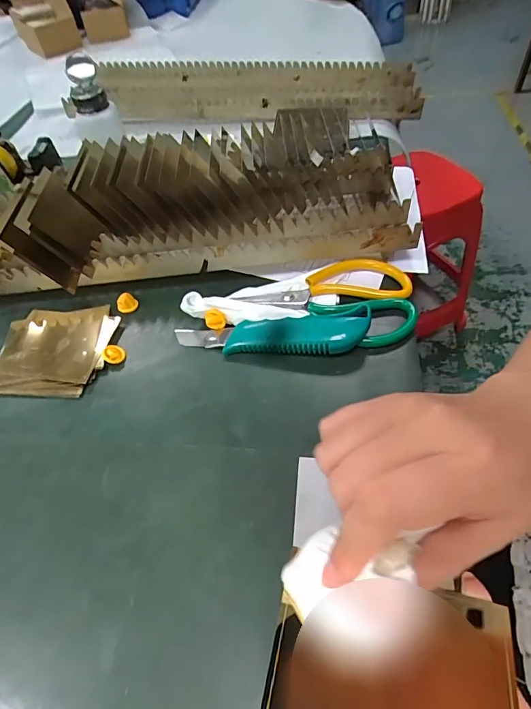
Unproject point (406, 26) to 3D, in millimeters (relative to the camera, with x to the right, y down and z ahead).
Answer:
(697, -1623, 2096)

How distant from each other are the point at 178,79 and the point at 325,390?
629 mm

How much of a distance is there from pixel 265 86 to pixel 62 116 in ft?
1.098

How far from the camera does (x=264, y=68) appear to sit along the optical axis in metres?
0.680

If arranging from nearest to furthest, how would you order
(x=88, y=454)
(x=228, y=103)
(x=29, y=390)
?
1. (x=88, y=454)
2. (x=29, y=390)
3. (x=228, y=103)

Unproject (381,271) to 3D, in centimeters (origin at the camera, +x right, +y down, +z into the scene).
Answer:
(11.8, -8.4, 43.0)

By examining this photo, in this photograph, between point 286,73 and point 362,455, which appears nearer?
point 362,455

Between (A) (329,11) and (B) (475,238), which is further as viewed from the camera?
(B) (475,238)

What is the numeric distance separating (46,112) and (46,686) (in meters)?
0.809

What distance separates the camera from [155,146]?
17.72 inches

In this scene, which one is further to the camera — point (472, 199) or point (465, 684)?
point (472, 199)

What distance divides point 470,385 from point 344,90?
0.858m

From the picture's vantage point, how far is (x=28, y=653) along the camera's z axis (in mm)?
249

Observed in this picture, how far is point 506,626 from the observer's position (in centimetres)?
18.6

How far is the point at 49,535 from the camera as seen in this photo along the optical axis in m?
0.293

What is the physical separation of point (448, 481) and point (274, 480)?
17.7 centimetres

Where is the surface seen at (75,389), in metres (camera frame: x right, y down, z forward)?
(-0.168, 0.031, 0.373)

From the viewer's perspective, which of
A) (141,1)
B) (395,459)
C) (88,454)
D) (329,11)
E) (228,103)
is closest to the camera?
(395,459)

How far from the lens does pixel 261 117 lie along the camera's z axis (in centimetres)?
65.2

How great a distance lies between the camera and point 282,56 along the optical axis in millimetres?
1197

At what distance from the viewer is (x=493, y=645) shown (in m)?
0.183

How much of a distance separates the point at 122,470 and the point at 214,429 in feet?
0.249

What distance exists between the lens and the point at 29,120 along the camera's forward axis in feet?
2.449
